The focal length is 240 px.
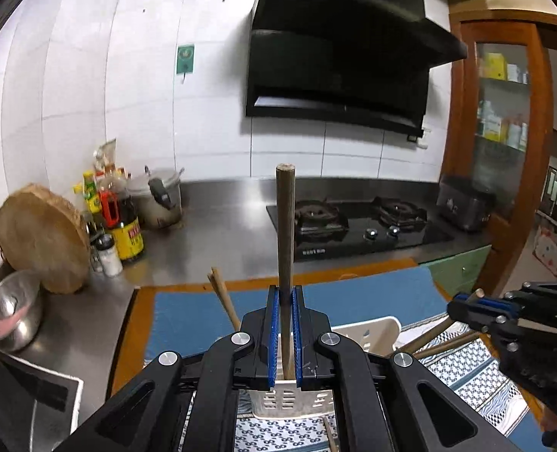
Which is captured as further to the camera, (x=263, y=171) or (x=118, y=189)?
(x=263, y=171)

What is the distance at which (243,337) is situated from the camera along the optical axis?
0.258 feet

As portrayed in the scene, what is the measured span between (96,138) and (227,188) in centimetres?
62.5

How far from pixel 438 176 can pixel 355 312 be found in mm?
1271

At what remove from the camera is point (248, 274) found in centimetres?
60.3

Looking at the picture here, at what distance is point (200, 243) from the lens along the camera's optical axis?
0.73 metres

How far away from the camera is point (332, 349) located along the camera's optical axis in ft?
0.23

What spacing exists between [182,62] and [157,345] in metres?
0.96

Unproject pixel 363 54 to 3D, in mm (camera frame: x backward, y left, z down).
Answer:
(-764, -356, -739)

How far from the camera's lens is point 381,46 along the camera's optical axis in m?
0.74

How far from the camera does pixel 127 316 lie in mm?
427

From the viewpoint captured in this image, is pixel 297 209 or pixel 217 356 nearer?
pixel 217 356

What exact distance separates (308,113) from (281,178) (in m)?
0.92

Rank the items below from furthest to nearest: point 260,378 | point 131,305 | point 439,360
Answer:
point 131,305
point 439,360
point 260,378

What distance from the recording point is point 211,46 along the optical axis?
71.7 centimetres

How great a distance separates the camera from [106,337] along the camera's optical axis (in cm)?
36.0

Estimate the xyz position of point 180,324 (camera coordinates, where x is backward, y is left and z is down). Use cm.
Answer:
(-40.2, 19.1, 19.0)
